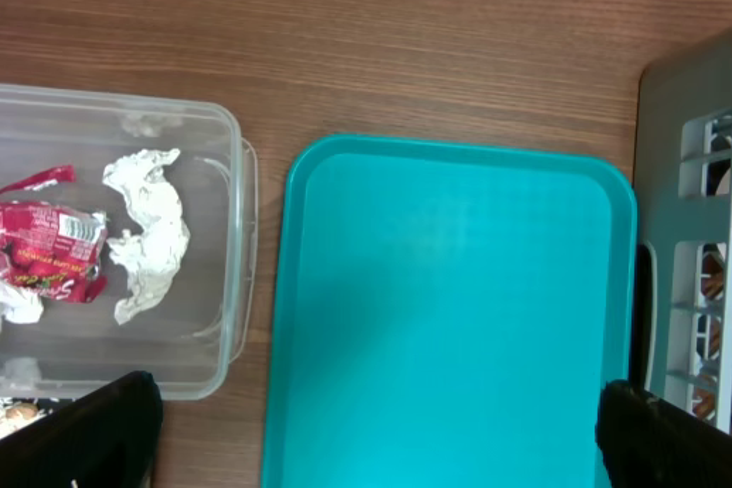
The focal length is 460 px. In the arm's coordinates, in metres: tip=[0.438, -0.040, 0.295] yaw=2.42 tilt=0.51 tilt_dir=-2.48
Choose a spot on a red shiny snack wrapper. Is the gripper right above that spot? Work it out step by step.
Red shiny snack wrapper: at (34, 241)
Going straight down, the gripper lands at: (343, 290)
Error right in the image ≈ -0.237 m
Error up in the image ≈ 0.038 m
Image right, in the arm's axes = (cos(yaw), sin(yaw)) = (cos(2.42), sin(2.42)) = (-0.751, 0.661)
Image up, in the arm's axes = (-sin(yaw), cos(yaw)) = (-0.661, -0.751)
Move = error right × image right + error up × image up = -0.237 × (-0.751, 0.661) + 0.038 × (-0.661, -0.751) = (0.153, -0.185) m
Target = tip + move = (0.438, -0.040) + (0.153, -0.185) = (0.591, -0.225) m
Distance to move = √(0.153² + (-0.185)²) = 0.240 m
Lined up (within 0.02 m)? 0.240 ≥ 0.02, so no
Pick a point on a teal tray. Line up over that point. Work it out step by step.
Teal tray: at (453, 324)
Going straight down, the gripper lands at: (343, 290)
Error right in the image ≈ 0.095 m
Error up in the image ≈ -0.029 m
Image right, in the arm's axes = (cos(yaw), sin(yaw)) = (cos(2.42), sin(2.42)) = (-0.751, 0.661)
Image up, in the arm's axes = (-sin(yaw), cos(yaw)) = (-0.661, -0.751)
Move = error right × image right + error up × image up = 0.095 × (-0.751, 0.661) + (-0.029) × (-0.661, -0.751) = (-0.052, 0.085) m
Target = tip + move = (0.438, -0.040) + (-0.052, 0.085) = (0.386, 0.045) m
Distance to move = √((-0.052)² + 0.085²) = 0.100 m
Lined up already (within 0.02 m)? 0.100 ≥ 0.02, so no
